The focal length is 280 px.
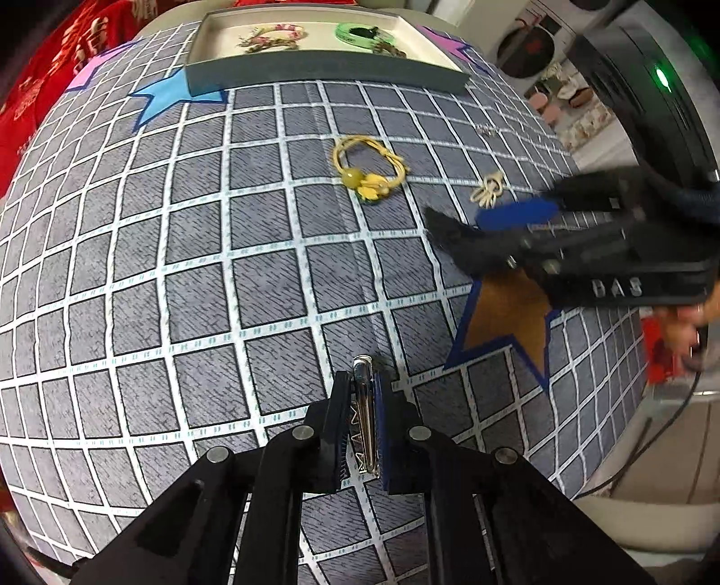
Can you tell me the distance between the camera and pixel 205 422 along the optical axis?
110mm

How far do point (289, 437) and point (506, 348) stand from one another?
0.152 m

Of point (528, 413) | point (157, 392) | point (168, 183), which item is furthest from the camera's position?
point (528, 413)

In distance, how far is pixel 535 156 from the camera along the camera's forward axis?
10.05 inches

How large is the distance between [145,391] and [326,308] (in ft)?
0.352

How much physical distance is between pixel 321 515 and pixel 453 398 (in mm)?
98

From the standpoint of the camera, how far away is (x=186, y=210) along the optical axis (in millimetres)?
131

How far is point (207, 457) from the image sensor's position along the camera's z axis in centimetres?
6.0

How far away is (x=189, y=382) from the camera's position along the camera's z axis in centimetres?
11.2

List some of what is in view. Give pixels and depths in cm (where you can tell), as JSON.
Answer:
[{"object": "yellow cord bracelet", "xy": [367, 166]}, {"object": "green bangle", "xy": [360, 33]}, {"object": "slim silver hair clip", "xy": [363, 405], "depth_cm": 11.6}, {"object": "dark-walled tray", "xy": [324, 72], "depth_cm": 18.2}]

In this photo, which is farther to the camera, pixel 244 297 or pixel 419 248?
pixel 419 248

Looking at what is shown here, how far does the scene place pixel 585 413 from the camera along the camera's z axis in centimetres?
18.1

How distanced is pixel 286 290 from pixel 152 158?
14.5 centimetres

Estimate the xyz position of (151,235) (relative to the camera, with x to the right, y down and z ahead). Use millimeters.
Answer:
(-122, -42, 122)

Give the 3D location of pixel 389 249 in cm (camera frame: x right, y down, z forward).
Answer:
(1.5, -3.4, 15.9)

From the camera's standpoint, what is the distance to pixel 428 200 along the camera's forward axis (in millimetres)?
179

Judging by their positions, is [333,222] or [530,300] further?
[530,300]

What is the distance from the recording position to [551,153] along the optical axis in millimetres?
282
